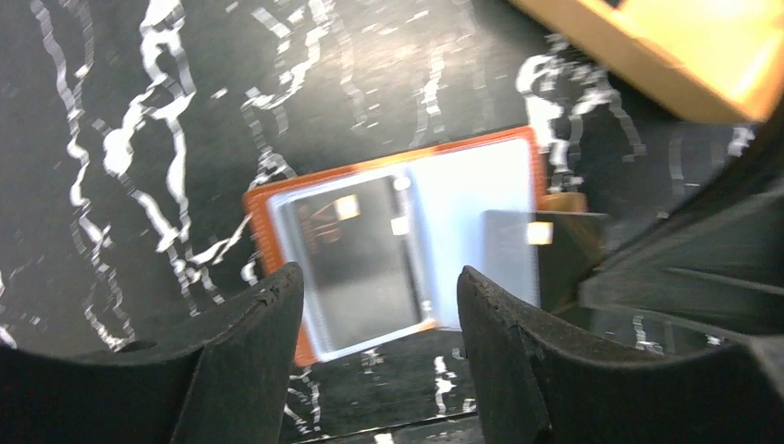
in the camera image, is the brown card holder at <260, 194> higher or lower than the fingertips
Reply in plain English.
In the camera image, the brown card holder at <260, 194> appears higher than the fingertips.

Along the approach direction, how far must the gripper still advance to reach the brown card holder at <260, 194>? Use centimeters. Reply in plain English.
The approach depth from the fingertips to the brown card holder at <260, 194> is about 6.1 centimeters.

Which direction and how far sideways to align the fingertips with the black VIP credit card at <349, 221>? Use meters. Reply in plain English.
The sideways correction needed to align the end effector with the black VIP credit card at <349, 221> is 0.015 meters left.

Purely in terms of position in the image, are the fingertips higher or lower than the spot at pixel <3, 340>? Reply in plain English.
The fingertips are higher in the image.

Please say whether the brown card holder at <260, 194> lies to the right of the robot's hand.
No

